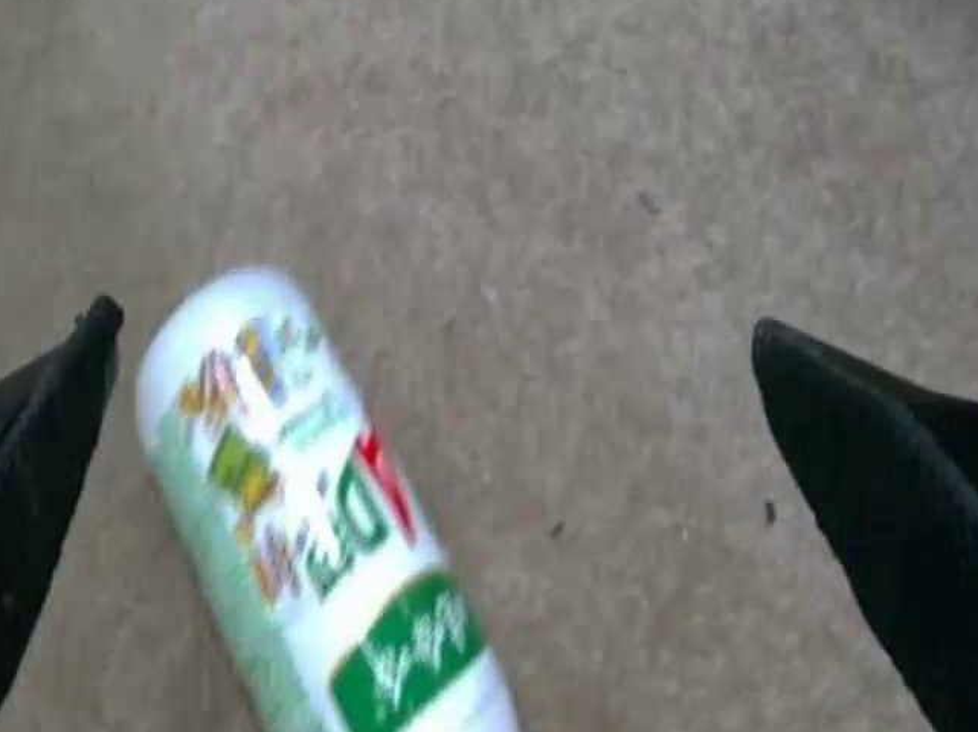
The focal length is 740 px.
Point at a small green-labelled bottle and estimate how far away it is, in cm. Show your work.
Pixel: (321, 555)
Edge pixels: (217, 622), (431, 528)
Span in the image = sqrt((431 - 217)^2 + (622 - 528)^2) = 234 px
True span ≈ 5.1 cm
Depth = focal length * true span / span in the image = 740 * 5.1 / 234 = 16.1 cm
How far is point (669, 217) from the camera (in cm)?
27.0
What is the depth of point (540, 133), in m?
0.272
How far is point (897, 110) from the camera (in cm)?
31.3
